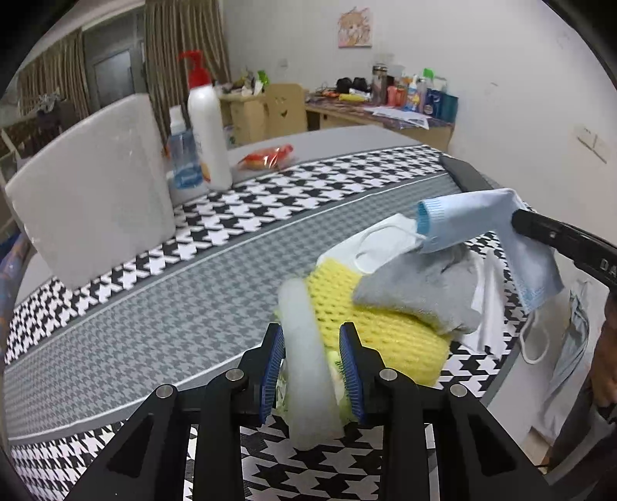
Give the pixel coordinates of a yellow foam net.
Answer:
(339,301)

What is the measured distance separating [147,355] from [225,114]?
2544 millimetres

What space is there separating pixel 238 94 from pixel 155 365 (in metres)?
2.13

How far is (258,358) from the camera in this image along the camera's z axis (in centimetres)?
8.8

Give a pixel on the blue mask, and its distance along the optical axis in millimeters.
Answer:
(474, 224), 134 millimeters

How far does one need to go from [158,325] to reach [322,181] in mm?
255

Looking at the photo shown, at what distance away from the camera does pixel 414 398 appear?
62mm

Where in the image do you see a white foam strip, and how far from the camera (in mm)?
(309, 358), 108 mm

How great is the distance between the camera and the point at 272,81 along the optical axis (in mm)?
1830

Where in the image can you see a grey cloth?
(417, 293)

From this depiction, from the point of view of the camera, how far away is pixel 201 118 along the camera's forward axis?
0.21 metres

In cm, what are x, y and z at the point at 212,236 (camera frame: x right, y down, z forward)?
(-10.0, -3.2, 22.7)

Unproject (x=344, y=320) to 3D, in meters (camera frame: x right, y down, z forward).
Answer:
(0.019, 0.030, 0.132)

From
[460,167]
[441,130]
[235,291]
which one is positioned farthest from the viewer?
[441,130]

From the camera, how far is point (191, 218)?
252 mm

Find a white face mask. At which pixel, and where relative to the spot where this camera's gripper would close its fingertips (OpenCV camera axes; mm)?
(382, 239), offset (65, -61, 77)

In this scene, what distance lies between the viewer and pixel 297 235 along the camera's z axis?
0.23m

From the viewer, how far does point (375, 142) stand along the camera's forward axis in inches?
17.18

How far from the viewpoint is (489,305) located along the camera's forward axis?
0.16m

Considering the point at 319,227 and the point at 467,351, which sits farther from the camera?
the point at 319,227

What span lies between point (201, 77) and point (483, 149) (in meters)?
1.13

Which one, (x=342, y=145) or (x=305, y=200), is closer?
(x=305, y=200)
